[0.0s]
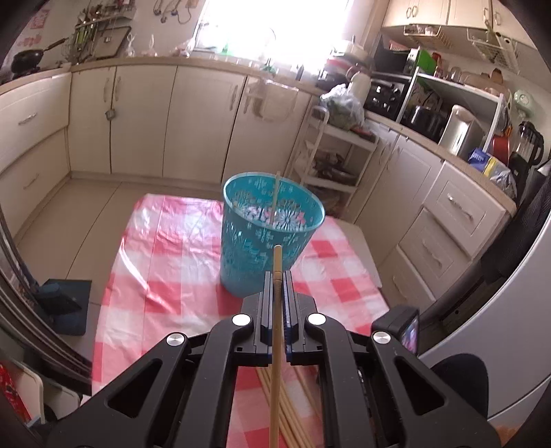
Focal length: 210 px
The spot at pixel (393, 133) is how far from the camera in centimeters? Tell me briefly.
About 91.7 cm from the camera.
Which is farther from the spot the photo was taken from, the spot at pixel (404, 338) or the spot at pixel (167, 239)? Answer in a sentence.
That's the spot at pixel (167, 239).
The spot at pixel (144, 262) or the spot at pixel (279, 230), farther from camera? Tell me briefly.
the spot at pixel (144, 262)
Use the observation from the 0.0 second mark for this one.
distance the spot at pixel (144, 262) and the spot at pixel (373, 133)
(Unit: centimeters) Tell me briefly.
approx 120.7 cm
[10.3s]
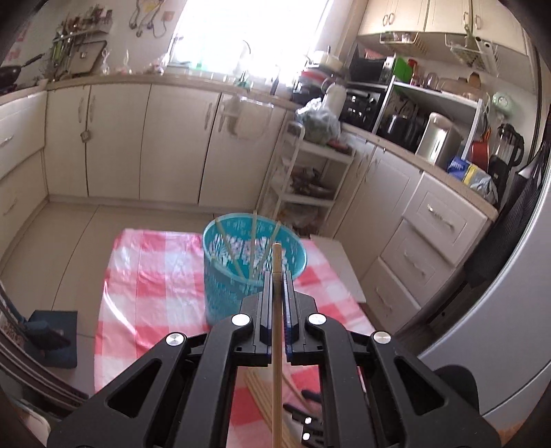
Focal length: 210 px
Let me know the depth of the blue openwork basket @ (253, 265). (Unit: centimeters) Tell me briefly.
Somewhere near 32.6 cm.
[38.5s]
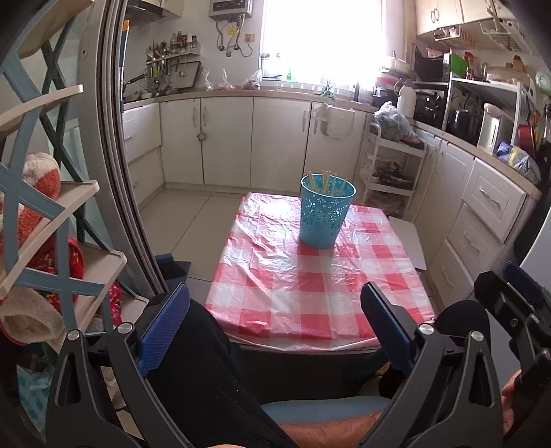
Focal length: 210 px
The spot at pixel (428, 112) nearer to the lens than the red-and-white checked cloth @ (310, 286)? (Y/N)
N.
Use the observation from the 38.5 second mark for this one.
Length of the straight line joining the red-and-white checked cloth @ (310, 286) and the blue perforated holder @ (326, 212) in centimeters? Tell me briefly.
Around 16.7 cm.
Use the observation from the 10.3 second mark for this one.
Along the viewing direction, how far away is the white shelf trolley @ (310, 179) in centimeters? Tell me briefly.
Maybe 117.6 cm.
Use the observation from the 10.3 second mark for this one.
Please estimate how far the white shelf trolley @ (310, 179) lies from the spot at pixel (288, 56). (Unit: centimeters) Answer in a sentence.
It's about 112.2 cm.
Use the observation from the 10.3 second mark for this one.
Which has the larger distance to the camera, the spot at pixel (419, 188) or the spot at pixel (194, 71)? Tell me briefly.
The spot at pixel (194, 71).
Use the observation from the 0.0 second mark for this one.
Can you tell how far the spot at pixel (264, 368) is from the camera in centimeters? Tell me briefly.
Estimated at 23.1 cm.
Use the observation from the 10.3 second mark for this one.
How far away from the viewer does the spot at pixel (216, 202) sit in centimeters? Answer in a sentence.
It's 126.6 cm away.
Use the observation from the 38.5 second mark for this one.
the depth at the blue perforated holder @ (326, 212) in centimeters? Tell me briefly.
Estimated at 46.7 cm.
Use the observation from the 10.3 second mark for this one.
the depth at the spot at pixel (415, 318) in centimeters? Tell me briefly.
Roughly 71.6 cm.
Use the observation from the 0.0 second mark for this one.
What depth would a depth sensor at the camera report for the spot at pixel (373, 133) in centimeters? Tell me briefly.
Somewhere near 102.5 cm.
